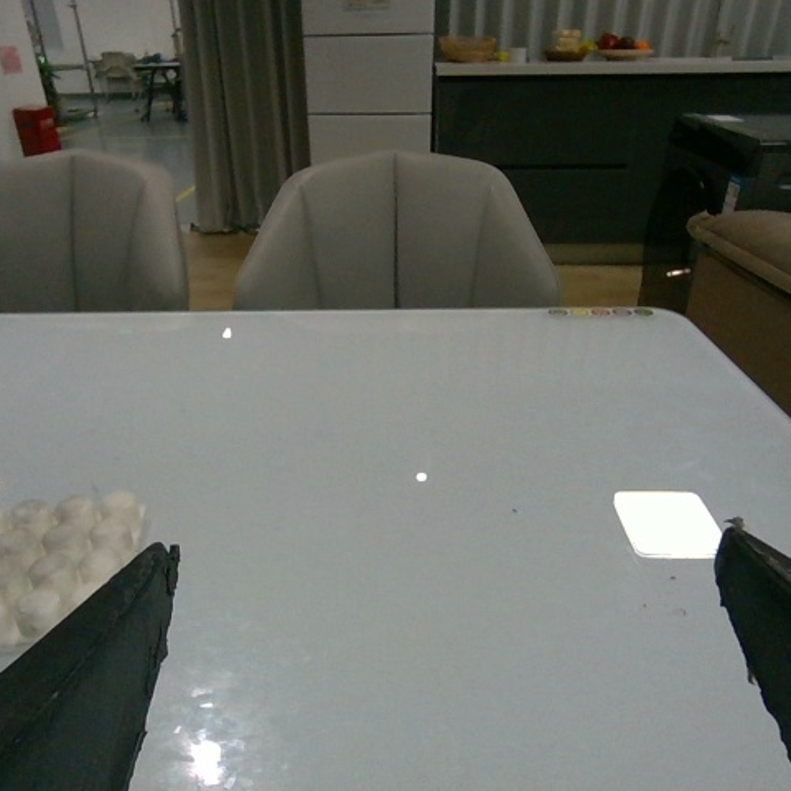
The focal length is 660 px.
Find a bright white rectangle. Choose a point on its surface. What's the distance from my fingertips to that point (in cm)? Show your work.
Where the fingertips would meet: pixel (416, 550), depth ≈ 10.0 cm
Bright white rectangle: pixel (666, 523), depth ≈ 50.8 cm
Ahead = object depth − fingertip depth = 50.8 − 10.0 = 40.8 cm
Right of the fingertips ≈ 22.7 cm
Down from the fingertips ≈ 7.1 cm
Total distance = √(ahead² + right² + down²) = √(40.8² + 22.7² + 7.1²) = 47.2 cm
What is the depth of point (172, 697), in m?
0.375
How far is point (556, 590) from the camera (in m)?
0.448
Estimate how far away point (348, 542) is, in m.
0.491
